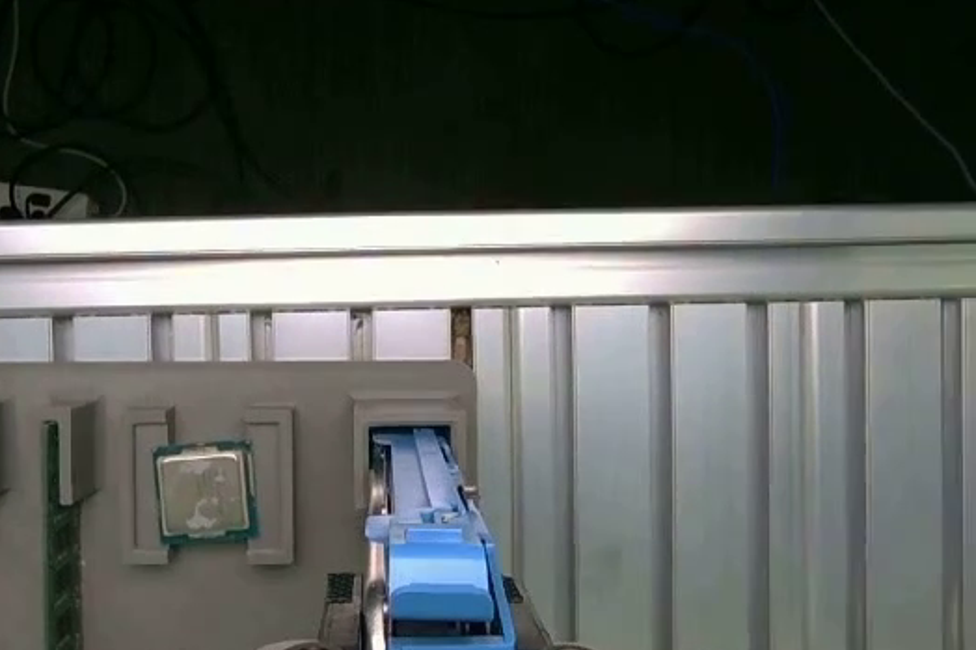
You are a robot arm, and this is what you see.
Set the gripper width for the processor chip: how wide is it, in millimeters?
about 36 millimetres

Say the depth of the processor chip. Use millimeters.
about 274 millimetres

